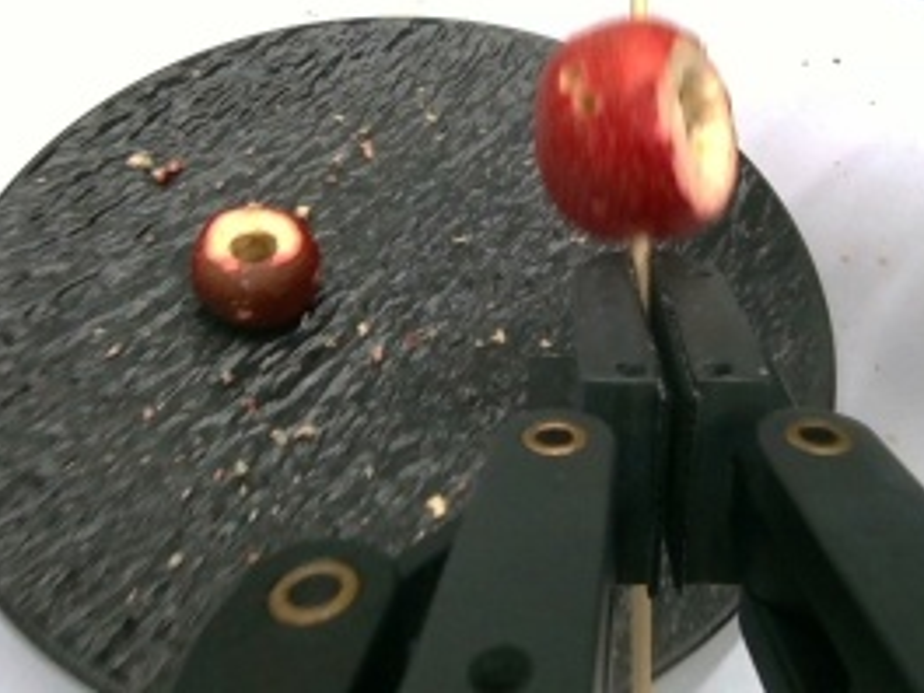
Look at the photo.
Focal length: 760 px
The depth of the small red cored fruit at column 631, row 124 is 8 centimeters.
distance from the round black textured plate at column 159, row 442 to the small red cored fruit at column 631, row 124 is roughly 13 centimeters
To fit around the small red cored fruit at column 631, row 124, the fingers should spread 2 centimeters.
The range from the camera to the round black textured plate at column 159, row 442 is 16 centimeters.
